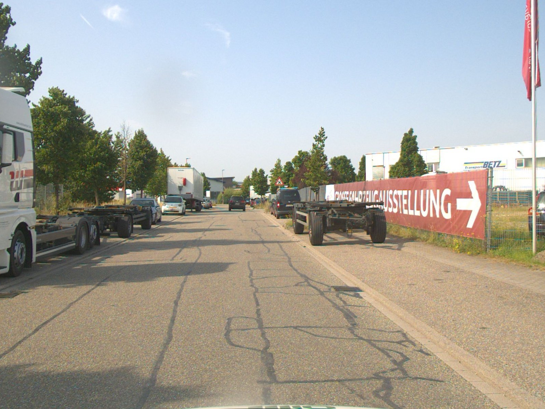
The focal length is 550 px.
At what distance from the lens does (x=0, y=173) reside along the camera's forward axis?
403 inches

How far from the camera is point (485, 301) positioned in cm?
795

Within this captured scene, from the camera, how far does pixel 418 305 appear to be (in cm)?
800

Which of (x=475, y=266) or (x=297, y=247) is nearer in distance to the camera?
(x=475, y=266)

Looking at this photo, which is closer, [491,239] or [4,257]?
[4,257]

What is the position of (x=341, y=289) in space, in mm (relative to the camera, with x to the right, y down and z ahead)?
(1203, 1416, 9608)

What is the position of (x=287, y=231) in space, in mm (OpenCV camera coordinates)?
(656, 1161, 24575)

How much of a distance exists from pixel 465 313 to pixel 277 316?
2.49 meters

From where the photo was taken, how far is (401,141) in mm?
69860

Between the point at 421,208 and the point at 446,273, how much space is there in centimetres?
802

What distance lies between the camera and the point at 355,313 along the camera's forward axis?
766 cm

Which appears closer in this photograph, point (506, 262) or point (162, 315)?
point (162, 315)

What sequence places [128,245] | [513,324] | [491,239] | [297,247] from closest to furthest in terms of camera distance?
[513,324]
[491,239]
[297,247]
[128,245]

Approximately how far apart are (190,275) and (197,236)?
35.7 ft

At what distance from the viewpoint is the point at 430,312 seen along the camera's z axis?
7543 millimetres

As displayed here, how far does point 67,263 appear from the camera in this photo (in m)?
13.9

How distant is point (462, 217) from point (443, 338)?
389 inches

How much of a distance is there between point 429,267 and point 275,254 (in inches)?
190

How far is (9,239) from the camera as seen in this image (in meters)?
10.7

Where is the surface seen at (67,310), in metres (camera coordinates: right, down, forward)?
(-3.02, 1.49, 8.04)

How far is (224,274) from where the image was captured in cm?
1134

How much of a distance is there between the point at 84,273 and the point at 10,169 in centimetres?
271

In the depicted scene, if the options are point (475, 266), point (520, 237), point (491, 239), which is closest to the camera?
point (475, 266)
